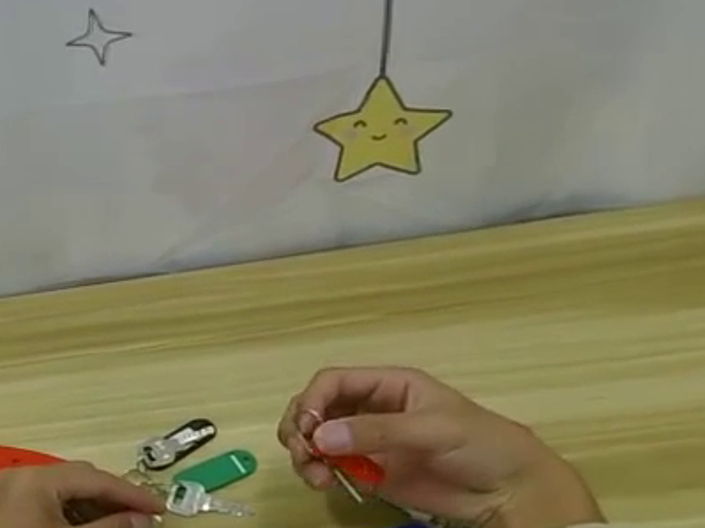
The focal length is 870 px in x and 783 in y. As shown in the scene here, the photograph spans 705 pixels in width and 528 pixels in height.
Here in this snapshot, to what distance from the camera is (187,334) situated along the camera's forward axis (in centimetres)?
62.7

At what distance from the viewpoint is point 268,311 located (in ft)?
2.12

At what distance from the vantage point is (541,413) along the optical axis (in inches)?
23.29

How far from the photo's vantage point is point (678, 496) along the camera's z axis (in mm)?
546

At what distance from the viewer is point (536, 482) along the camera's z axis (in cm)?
46.3

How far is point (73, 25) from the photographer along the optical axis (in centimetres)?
55.6

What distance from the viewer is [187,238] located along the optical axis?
694mm

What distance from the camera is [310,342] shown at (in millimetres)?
624

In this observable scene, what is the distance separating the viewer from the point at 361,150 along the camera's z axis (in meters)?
0.68
